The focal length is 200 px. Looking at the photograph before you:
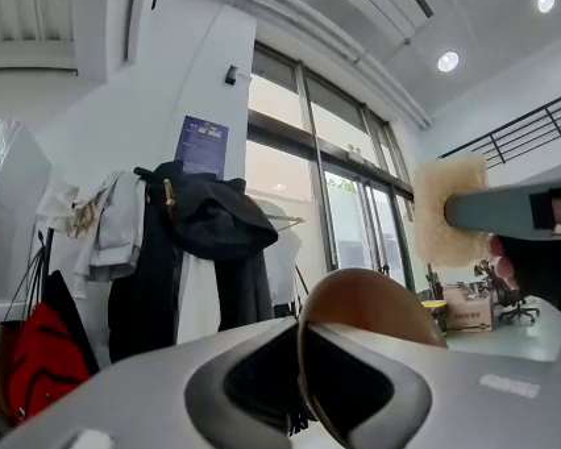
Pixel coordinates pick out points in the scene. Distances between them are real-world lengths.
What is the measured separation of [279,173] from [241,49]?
1.438m

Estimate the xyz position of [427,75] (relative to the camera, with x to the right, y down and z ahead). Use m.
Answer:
(3.623, -3.779, 3.481)

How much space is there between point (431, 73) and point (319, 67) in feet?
10.463

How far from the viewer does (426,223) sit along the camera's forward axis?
0.135 metres

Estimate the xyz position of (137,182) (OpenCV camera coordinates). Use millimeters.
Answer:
(-565, -163, 689)

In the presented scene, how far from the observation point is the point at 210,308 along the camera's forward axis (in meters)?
0.569

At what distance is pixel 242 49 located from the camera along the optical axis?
1.702m

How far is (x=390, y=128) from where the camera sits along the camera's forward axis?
4.211 metres

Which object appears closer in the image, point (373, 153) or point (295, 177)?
point (295, 177)

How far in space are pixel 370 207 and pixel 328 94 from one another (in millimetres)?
2225

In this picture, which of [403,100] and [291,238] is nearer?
[291,238]

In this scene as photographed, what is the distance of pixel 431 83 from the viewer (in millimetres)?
3637

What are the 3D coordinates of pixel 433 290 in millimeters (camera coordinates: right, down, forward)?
(2777, 1225, 2922)

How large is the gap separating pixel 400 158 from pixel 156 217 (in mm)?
4781

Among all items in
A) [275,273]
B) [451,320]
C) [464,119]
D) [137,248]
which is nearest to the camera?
[137,248]

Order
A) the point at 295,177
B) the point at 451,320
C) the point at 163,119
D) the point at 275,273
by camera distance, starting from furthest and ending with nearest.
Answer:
the point at 451,320 → the point at 295,177 → the point at 163,119 → the point at 275,273

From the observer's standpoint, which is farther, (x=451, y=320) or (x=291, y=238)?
(x=451, y=320)

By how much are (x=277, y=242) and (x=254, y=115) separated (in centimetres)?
151.1

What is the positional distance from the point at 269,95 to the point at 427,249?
2.717 metres

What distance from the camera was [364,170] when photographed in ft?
8.821

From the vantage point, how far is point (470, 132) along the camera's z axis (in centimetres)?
341.1

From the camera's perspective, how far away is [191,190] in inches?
26.90

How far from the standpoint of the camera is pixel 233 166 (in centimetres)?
125.4
